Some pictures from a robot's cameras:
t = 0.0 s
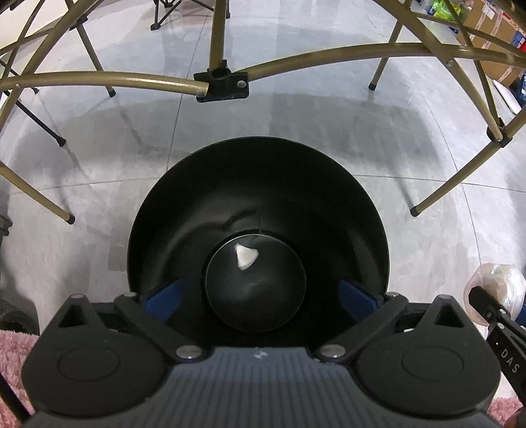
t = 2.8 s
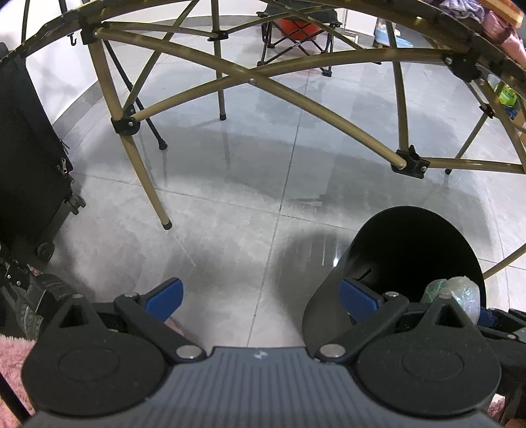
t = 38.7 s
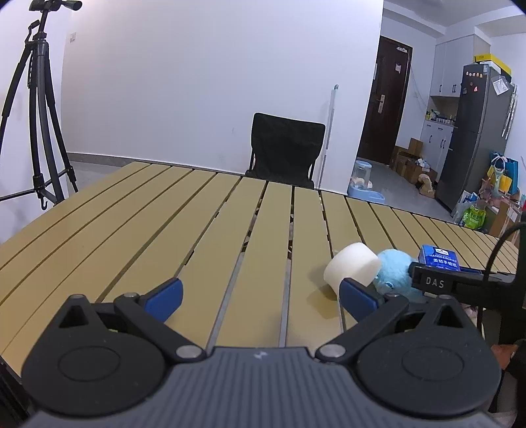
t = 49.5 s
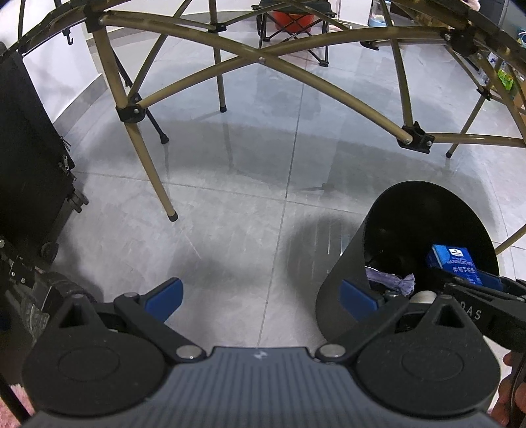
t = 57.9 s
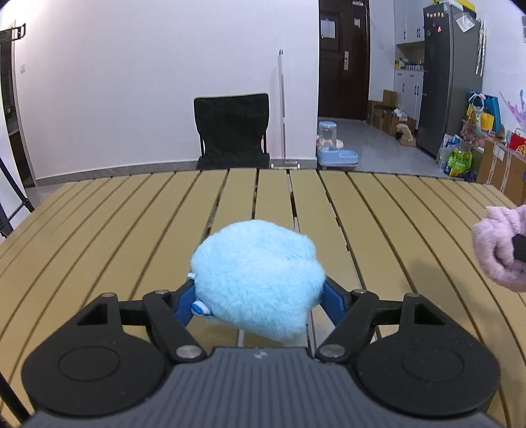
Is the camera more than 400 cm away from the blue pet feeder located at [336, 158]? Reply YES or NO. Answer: NO
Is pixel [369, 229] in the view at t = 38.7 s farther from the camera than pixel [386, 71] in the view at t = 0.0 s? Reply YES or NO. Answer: NO
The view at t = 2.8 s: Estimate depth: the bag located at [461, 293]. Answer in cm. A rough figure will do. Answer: Around 16 cm
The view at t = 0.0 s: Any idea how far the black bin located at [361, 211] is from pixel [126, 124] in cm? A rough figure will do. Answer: Around 63 cm
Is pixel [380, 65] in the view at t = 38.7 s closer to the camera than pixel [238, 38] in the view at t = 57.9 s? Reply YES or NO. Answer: NO
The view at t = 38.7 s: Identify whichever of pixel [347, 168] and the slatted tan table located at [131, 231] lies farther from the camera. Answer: Pixel [347, 168]
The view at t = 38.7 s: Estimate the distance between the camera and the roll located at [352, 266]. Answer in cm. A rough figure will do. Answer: Around 23 cm
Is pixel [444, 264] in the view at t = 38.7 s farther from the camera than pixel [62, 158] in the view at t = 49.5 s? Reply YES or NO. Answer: NO
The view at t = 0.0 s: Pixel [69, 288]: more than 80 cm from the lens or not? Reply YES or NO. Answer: NO
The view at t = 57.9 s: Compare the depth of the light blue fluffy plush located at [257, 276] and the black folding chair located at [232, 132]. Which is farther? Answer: The black folding chair
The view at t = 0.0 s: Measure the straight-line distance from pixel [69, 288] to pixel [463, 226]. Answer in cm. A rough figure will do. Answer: Around 100 cm
